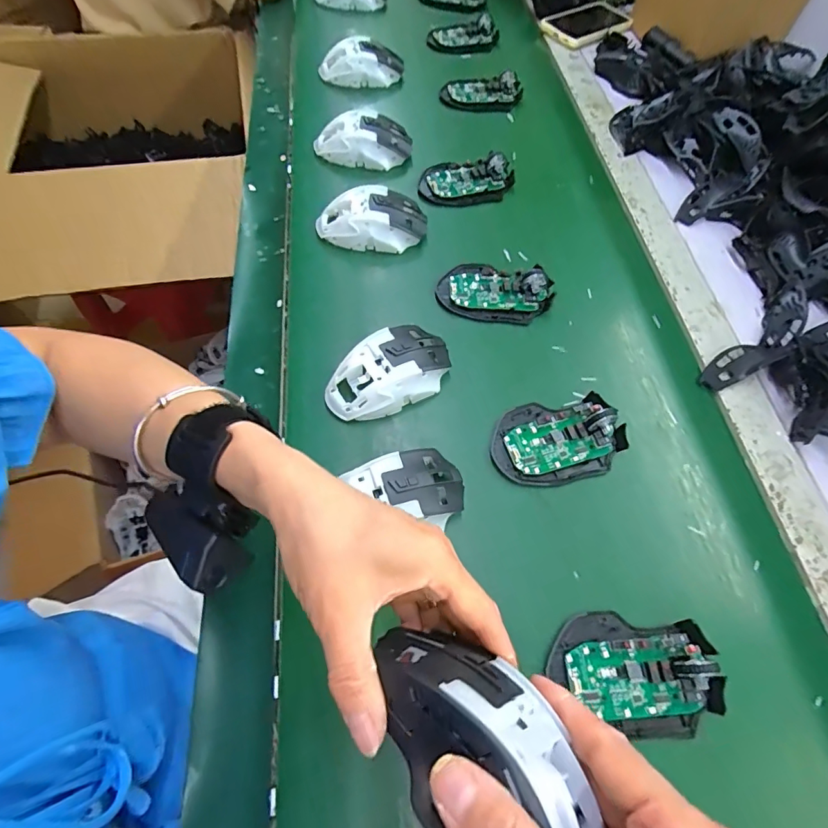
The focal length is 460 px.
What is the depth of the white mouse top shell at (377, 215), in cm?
49.9
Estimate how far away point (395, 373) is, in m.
0.39
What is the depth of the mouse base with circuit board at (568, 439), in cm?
39.1
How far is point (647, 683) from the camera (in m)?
0.29
